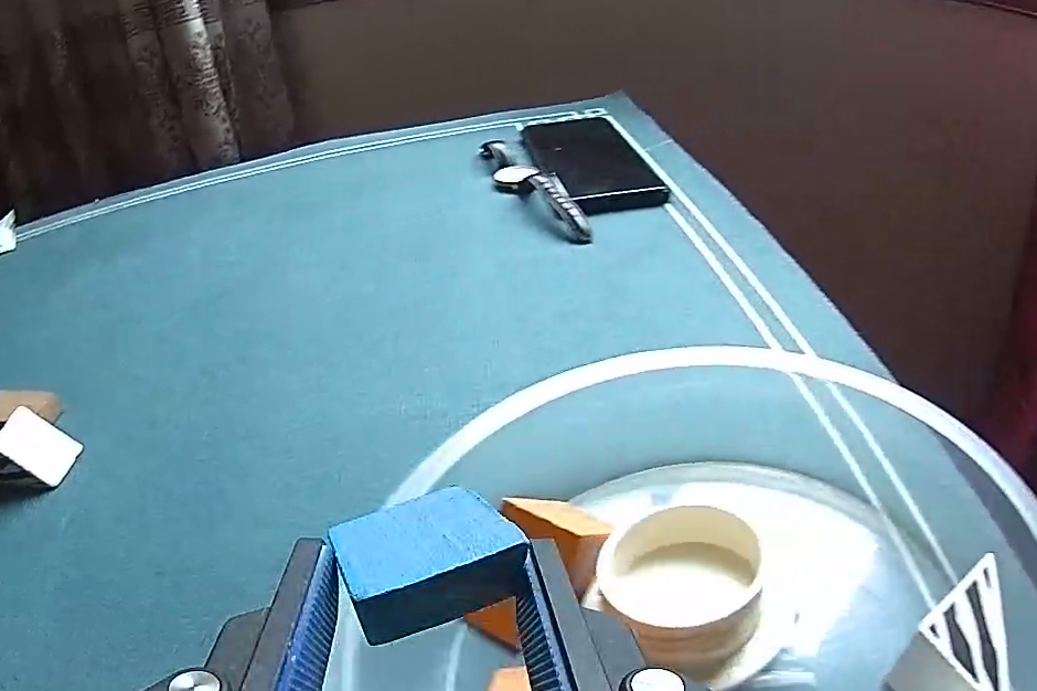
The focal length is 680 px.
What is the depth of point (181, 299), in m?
0.43
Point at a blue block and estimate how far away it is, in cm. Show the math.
Position in the image: (418, 563)
Edges: (347, 590), (515, 525)
Apparent size = √((515 - 347)² + (590 - 525)²) = 180 px
Actual size ≈ 3.2 cm
Depth = focal length · actual size / apparent size = 680 · 3.2 / 180 = 12.1 cm
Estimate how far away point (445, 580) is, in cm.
11.2
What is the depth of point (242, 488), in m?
0.28
